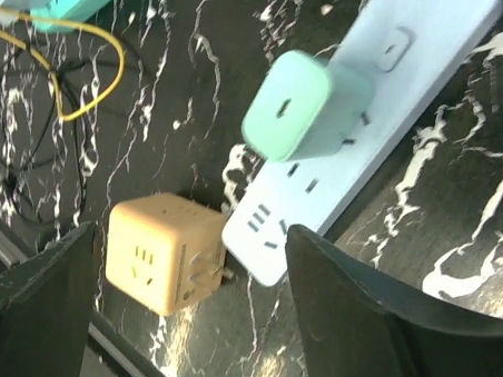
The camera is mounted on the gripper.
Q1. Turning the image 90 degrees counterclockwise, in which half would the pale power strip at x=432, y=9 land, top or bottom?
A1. Top

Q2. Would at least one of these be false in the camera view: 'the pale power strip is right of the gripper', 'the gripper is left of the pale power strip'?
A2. No

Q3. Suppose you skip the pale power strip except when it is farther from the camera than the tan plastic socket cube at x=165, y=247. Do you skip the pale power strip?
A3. Yes

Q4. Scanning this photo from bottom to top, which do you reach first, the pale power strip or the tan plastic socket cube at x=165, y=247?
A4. The tan plastic socket cube

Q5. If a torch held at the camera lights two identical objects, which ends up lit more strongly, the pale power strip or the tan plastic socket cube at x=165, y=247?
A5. The pale power strip

